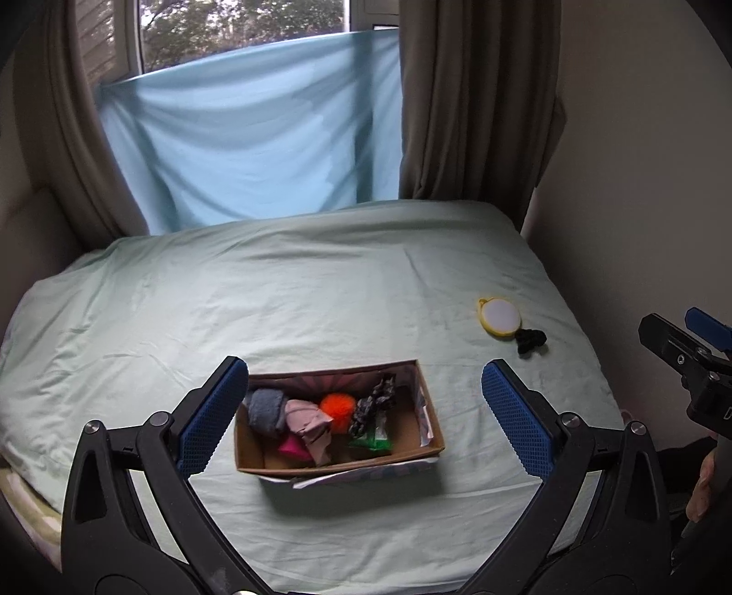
Operator: Okay, the pink cloth near (x=307, y=419) versus the light blue sheet near (x=247, y=137): which one's closer to the camera?
A: the light blue sheet
B: the pink cloth
Robot: B
Operator: Okay, the spot at pixel (x=390, y=259) versus the grey roll near (x=266, y=411): which one's closer to the camera?
A: the spot at pixel (x=390, y=259)
B: the grey roll near (x=266, y=411)
Robot: B
Operator: Okay, the bed near (x=297, y=293) versus the cardboard box near (x=430, y=446): which one's closer to the camera?
A: the bed
B: the cardboard box
Robot: B
Operator: Okay, the round yellow-rimmed disc near (x=500, y=316) versus the spot at pixel (x=514, y=428): which one's closer to the camera?
A: the round yellow-rimmed disc near (x=500, y=316)
B: the spot at pixel (x=514, y=428)
Robot: B
Operator: Okay, the orange pompom near (x=338, y=409) versus the spot at pixel (x=285, y=249): which one's closer to the camera?
A: the orange pompom near (x=338, y=409)
B: the spot at pixel (x=285, y=249)
Robot: A
Operator: Okay, the spot at pixel (x=327, y=223) versus the spot at pixel (x=563, y=393): which one's closer to the camera?
A: the spot at pixel (x=327, y=223)
B: the spot at pixel (x=563, y=393)
Robot: B
Operator: Give the depth of the spot at pixel (x=289, y=470) relative to the camera.
A: 12.9 in
B: 19.2 in
Robot: A
